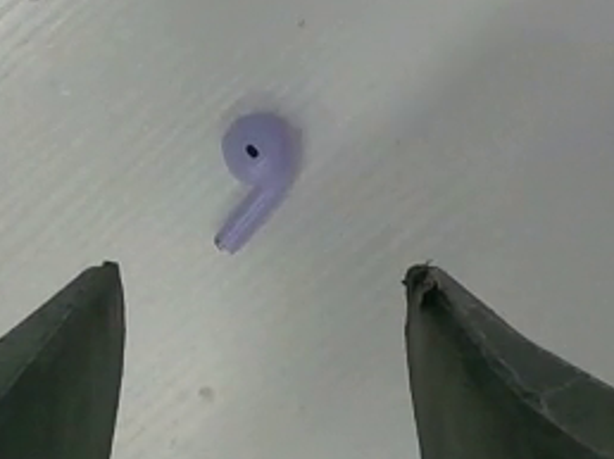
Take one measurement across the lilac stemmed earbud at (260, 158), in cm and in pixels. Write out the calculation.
True span ≈ 2.8 cm
Endpoints: (255, 231), (264, 110)
Span in pixels = √((264 - 255)² + (231 - 110)²) = 121 px
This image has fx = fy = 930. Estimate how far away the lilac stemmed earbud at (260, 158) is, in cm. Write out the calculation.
Distance = focal length × true span / span in pixels = 930 × 2.8 / 121 = 21.5 cm
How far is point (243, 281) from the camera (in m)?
0.219
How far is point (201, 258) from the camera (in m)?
0.218
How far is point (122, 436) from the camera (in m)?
0.228
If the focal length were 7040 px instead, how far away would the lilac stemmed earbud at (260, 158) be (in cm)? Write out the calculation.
Distance = focal length × true span / span in pixels = 7040 × 2.8 / 121 = 162.9 cm
